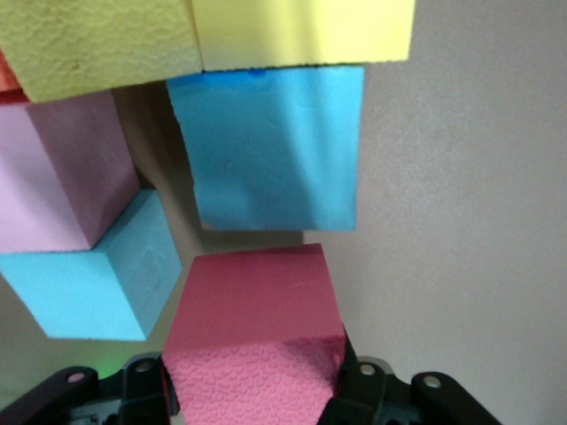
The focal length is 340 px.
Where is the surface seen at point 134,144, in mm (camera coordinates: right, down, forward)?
(-80, -38, 180)

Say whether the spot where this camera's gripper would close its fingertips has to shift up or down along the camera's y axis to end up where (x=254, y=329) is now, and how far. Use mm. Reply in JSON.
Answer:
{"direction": "up", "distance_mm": 24}

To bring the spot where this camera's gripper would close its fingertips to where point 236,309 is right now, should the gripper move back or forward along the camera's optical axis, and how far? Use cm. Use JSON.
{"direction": "back", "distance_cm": 3.7}

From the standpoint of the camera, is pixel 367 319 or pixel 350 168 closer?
pixel 350 168

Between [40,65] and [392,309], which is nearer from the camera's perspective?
[40,65]

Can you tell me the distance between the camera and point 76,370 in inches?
4.20

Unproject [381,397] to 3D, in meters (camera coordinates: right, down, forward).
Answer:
(0.028, 0.054, 0.101)

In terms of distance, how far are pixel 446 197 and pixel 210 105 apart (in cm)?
13.3

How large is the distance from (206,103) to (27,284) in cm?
13.2

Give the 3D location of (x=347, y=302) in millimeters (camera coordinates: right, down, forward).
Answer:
(41, 57, 229)

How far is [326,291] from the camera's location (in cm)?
12.9

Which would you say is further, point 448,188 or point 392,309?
point 392,309

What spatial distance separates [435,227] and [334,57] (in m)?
0.129

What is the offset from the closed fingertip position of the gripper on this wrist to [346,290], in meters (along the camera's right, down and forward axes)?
(0.050, -0.014, 0.059)

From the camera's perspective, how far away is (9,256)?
0.505 ft

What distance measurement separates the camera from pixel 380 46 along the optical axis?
3.69 inches

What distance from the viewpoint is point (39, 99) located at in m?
0.107

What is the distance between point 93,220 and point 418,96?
15.5cm

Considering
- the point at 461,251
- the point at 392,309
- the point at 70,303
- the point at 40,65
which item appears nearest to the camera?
the point at 40,65

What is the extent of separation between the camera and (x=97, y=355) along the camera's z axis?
290 mm

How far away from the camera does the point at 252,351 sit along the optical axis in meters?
0.111

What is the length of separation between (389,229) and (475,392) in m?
0.180

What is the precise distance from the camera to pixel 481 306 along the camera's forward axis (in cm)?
22.1

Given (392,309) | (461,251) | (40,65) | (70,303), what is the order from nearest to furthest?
(40,65), (70,303), (461,251), (392,309)

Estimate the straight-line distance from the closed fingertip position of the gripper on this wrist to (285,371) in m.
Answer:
0.051

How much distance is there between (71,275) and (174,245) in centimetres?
6.4

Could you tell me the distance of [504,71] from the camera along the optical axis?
0.478 ft
